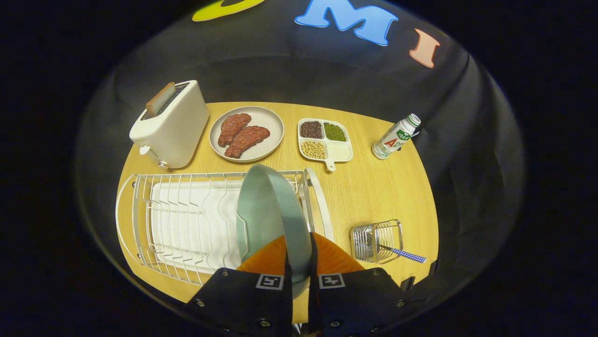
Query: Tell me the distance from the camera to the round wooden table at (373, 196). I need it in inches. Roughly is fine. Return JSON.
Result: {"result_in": 15}
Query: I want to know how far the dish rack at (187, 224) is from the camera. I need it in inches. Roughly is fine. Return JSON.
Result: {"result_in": 9}
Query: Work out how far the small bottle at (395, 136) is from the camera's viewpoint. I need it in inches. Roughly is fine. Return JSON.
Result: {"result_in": 14}
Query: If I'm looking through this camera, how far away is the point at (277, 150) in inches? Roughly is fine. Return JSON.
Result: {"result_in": 15}
